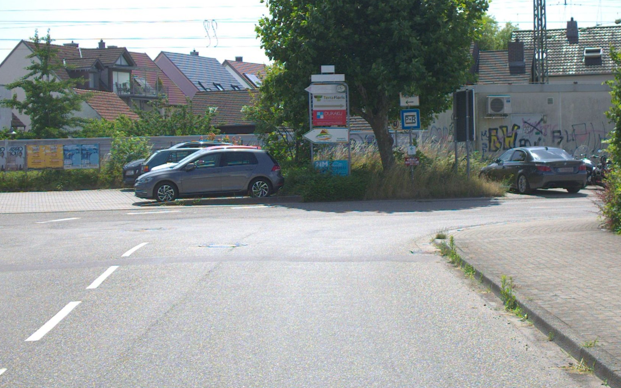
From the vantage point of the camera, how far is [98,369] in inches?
361

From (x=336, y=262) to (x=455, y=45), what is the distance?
65.3 ft

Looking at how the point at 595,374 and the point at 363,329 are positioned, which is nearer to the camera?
the point at 595,374

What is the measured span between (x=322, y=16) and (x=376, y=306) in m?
24.9

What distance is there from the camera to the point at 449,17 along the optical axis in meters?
36.9

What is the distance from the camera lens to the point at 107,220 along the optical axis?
30.1 m

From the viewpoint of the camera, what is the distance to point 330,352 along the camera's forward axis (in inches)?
390

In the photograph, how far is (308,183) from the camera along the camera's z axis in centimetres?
3715

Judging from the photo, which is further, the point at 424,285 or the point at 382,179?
the point at 382,179

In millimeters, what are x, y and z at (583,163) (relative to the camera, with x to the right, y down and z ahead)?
(8061, -906, 38185)

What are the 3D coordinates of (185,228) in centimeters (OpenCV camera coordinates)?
(-254, 68, 2632)

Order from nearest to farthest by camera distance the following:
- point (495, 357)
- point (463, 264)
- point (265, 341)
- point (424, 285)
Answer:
1. point (495, 357)
2. point (265, 341)
3. point (424, 285)
4. point (463, 264)

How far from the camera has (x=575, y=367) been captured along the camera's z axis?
9.20 metres

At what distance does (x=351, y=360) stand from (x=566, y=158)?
29840 millimetres

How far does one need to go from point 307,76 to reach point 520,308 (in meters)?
27.6

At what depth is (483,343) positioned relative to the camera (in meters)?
10.4

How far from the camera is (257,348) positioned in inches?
397

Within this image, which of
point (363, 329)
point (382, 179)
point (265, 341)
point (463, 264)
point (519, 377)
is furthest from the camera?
point (382, 179)

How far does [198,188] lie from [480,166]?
8568mm

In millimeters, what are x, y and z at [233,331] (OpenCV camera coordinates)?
(-660, 1166, 11074)

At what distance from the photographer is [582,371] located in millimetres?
9041

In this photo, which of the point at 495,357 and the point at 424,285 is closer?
the point at 495,357

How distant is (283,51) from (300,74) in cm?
113
